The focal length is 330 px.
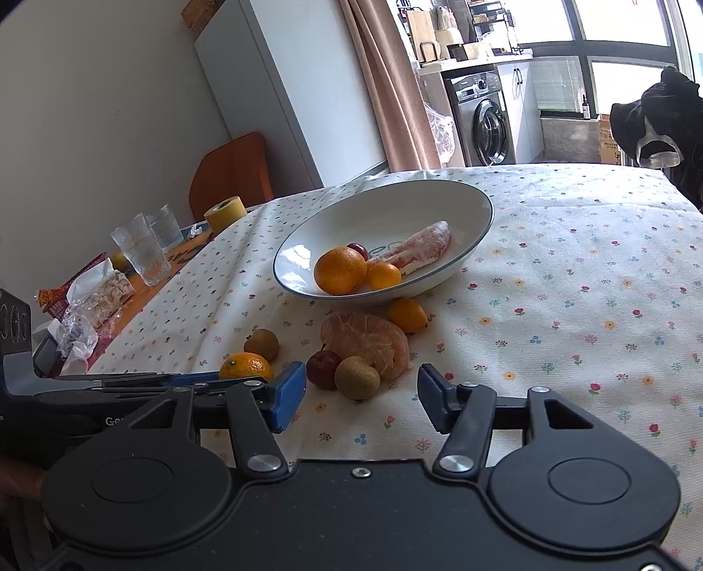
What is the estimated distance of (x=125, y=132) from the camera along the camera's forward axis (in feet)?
3.176

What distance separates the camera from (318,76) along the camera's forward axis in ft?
3.082

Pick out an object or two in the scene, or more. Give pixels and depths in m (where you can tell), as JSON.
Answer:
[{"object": "small brown-green kiwi-like fruit", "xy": [357, 377], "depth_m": 0.187}, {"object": "silver washing machine", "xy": [483, 118], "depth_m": 1.564}, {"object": "large orange citrus", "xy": [339, 269], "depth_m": 0.259}, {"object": "stem", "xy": [323, 347]}, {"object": "dark red fruit", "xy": [359, 249]}, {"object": "small smooth orange kumquat-like fruit", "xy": [407, 314], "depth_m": 0.219}]

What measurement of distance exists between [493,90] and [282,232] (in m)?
1.787

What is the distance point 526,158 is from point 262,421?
2525mm

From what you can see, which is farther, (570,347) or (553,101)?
(553,101)

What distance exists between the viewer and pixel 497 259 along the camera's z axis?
261mm

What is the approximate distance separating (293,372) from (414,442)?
81mm

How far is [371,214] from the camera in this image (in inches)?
14.37

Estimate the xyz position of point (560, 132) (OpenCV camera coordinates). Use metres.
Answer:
(1.622, -1.285, 2.071)

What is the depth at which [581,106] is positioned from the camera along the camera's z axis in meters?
1.855

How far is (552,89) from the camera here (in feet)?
6.398

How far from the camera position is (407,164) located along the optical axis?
1.238 meters

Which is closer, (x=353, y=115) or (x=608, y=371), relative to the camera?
(x=608, y=371)

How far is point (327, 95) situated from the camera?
3.227 ft

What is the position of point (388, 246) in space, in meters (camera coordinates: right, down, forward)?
(0.027, -0.045, 0.328)

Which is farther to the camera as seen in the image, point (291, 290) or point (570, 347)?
point (291, 290)

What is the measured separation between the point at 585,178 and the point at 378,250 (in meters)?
0.292
